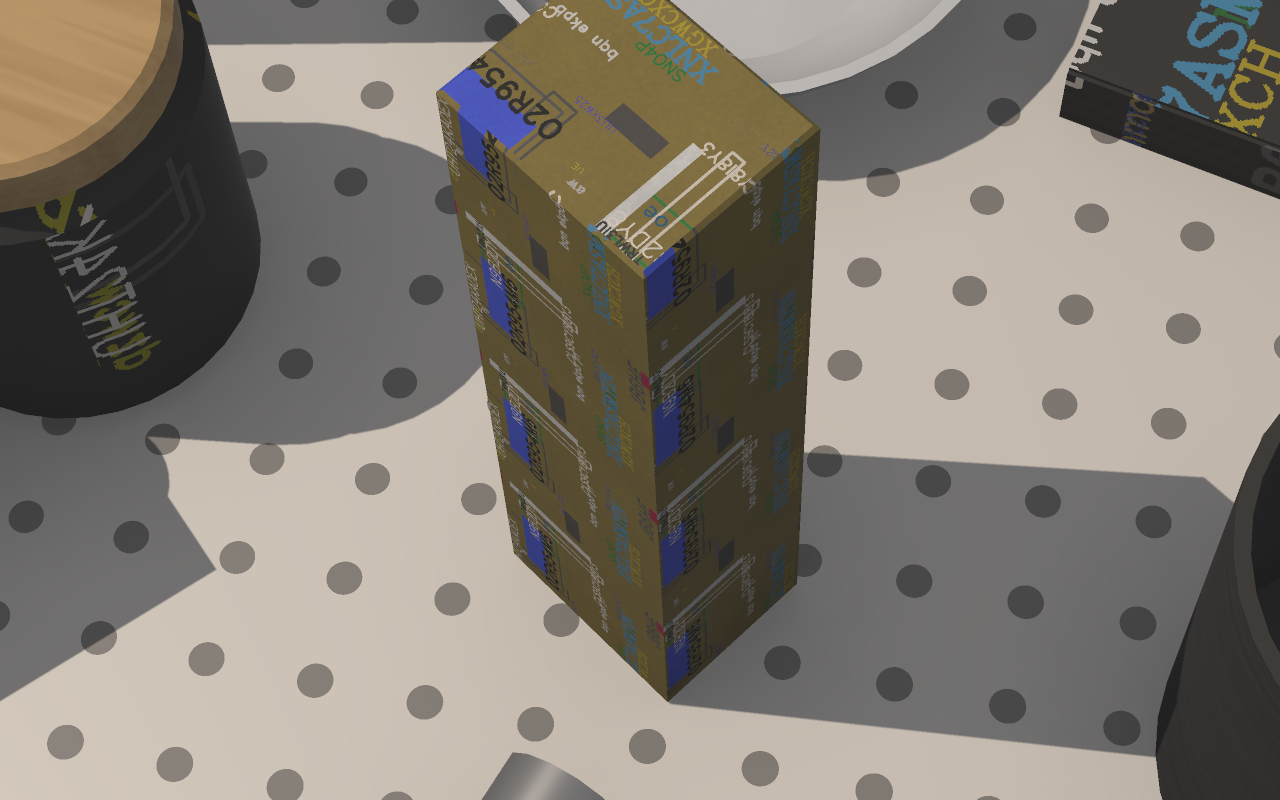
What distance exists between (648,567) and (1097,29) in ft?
0.599

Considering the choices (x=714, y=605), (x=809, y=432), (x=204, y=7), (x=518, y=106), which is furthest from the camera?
(x=204, y=7)

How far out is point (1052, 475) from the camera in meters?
0.612

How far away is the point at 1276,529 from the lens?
564 mm

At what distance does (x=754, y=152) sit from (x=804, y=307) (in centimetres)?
5.7

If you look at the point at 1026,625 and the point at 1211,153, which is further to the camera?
the point at 1211,153

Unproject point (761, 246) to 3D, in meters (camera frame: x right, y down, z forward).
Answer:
(0.019, -0.024, 0.457)

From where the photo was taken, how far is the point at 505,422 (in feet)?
1.783

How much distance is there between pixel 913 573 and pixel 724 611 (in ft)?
0.157

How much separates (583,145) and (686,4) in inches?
9.00

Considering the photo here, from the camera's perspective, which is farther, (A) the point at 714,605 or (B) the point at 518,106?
(A) the point at 714,605

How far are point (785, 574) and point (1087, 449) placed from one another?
0.241 ft

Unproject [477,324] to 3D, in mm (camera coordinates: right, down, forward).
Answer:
(-29, -13, 514)

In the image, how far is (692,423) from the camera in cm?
48.9

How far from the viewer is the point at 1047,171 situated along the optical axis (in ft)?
2.117

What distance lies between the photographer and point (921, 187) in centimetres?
64.4

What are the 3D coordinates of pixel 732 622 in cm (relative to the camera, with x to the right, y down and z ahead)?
(1.9, 4.5, 58.7)

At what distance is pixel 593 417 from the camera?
0.498 metres

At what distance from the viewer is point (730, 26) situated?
2.165 ft

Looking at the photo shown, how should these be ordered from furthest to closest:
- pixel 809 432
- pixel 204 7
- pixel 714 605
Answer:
1. pixel 204 7
2. pixel 809 432
3. pixel 714 605

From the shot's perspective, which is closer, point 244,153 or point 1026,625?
point 1026,625

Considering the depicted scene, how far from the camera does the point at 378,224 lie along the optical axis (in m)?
0.644

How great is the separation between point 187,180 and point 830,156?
0.153 m
